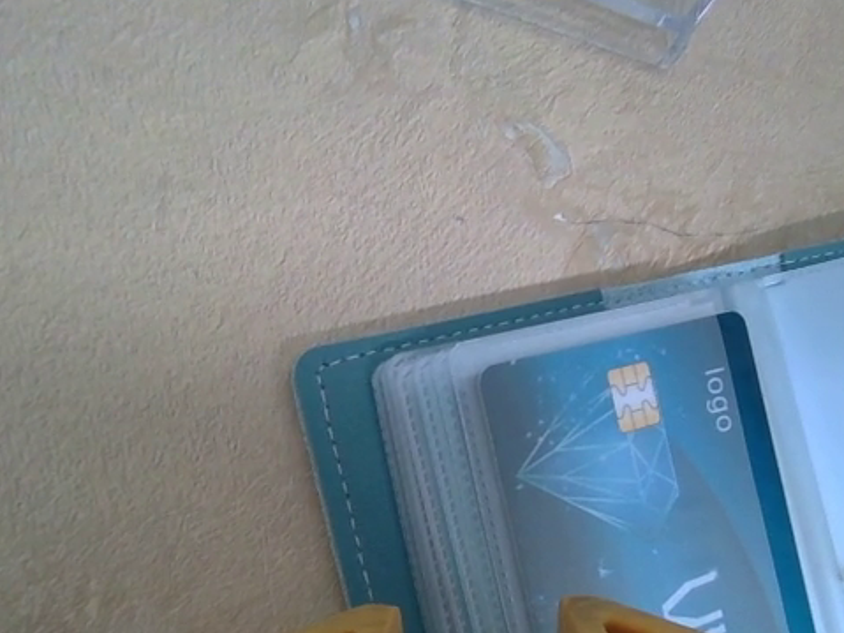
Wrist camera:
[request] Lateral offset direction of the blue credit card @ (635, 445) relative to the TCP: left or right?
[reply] For the blue credit card @ (635, 445), it's right.
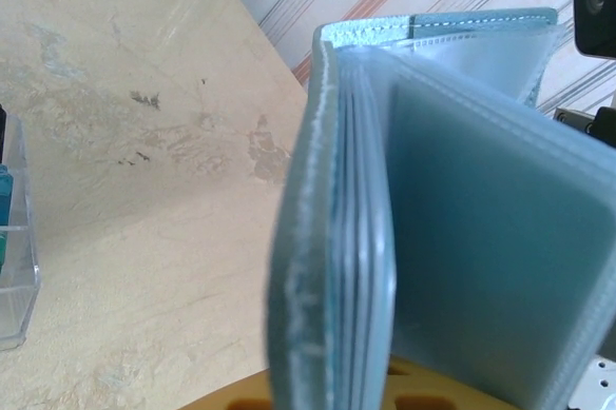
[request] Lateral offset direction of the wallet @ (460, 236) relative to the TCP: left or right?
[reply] For the wallet @ (460, 236), it's right.
